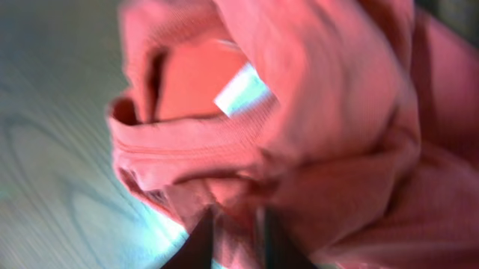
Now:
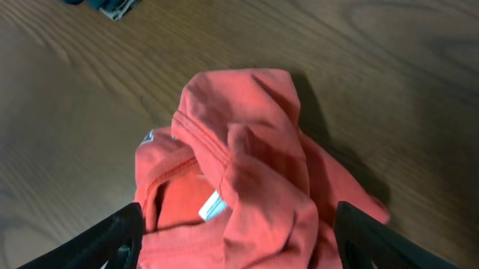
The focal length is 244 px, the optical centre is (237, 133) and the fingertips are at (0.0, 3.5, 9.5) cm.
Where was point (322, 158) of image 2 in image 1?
[428, 29]
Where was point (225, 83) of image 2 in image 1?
out of view
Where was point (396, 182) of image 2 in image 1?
out of view
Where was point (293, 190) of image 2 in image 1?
[392, 53]
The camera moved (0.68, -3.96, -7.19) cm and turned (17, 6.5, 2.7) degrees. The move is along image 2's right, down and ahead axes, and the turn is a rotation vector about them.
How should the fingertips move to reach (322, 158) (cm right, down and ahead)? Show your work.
Same point in image 1: (428, 29)
Lens distortion: small
With the camera's turn undone = (428, 29) rotated by (-17, -6.5, -2.7) degrees = (372, 105)
Disparity in y = 105 - 158 = -53 px
Pixels from centre = 105 - 133 = -28 px
Depth = (focal length * move down - pixels from centre * move ahead) / disparity = (244 * (-3.96) - (-28) * (-7.19)) / (-53) = (-966.24 - 201.32) / (-53) = -1167.56 / (-53) = 22.0 cm
Right of the camera = (x - centre x) * depth / focal length = (322 - 237) * 22.0 / 244 = 7.7 cm
Down from the camera = (y - centre y) * depth / focal length = (158 - 133) * 22.0 / 244 = 2.3 cm
Offset = (right, down, depth) - fingertips = (7.7, 2.3, 22.0) - (0.0, 3.5, 9.5) = (7.7, -1.2, 12.5) cm
Between the fingers? no
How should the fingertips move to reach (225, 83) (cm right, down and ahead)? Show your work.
Same point in image 1: out of view, so can't triangulate
Depth ≈ 21.2 cm
Right of the camera = (x - centre x) * depth / focal length = (225 - 237) * 21.2 / 244 = -1.0 cm
Down from the camera = (y - centre y) * depth / focal length = (83 - 133) * 21.2 / 244 = -4.3 cm
Offset = (right, down, depth) - fingertips = (-1.0, -4.3, 21.2) - (0.0, 3.5, 9.5) = (-1.0, -7.8, 11.7) cm
Between the fingers? no
